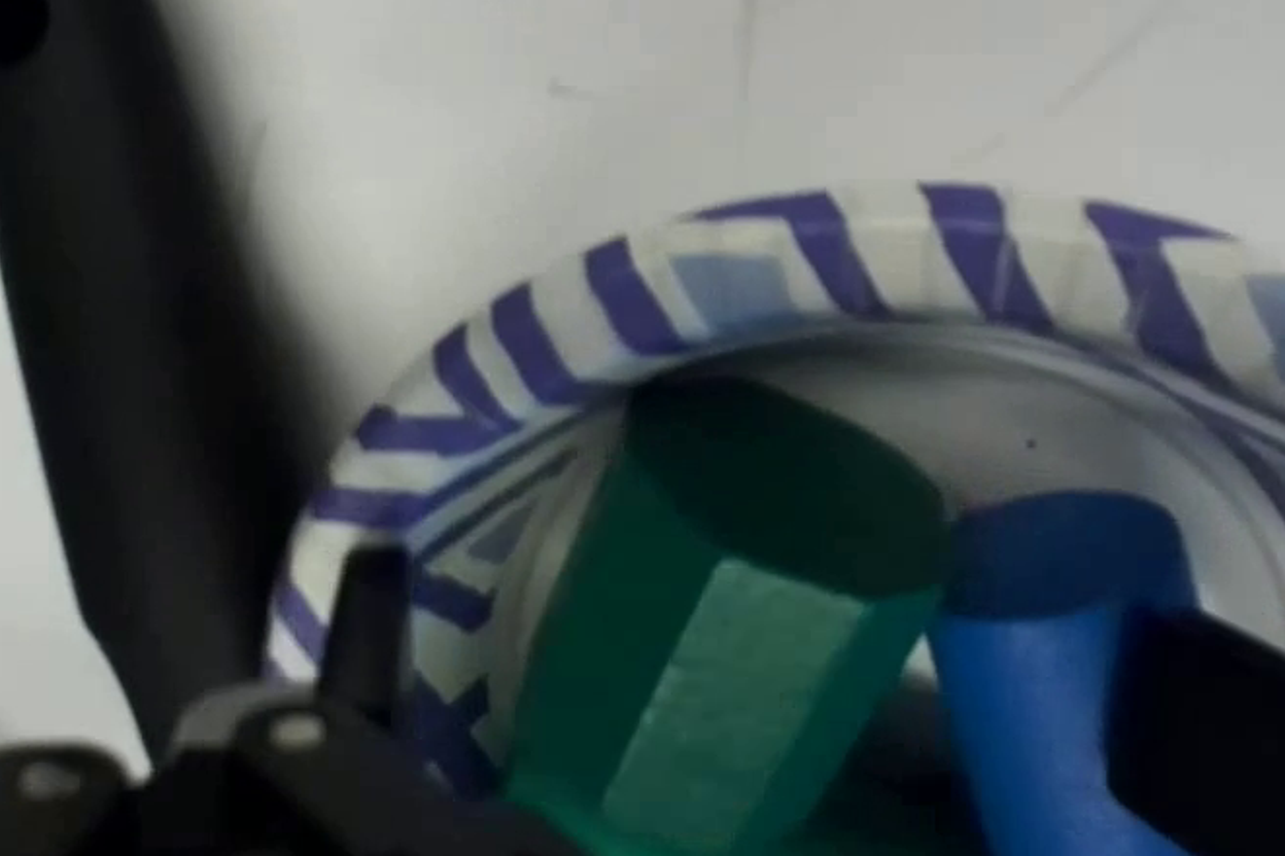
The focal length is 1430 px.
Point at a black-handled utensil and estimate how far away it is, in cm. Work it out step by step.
Location: (177, 475)
Opposite edges: (14, 330), (240, 268)
Span in pixels = √((240 - 14)² + (330 - 268)²) = 234 px
Physical span ≈ 3.0 cm
Depth = focal length · physical span / span in pixels = 1430 · 3.0 / 234 = 18.3 cm
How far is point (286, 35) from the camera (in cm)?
17.9
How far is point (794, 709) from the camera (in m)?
0.15
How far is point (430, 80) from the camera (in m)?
0.18
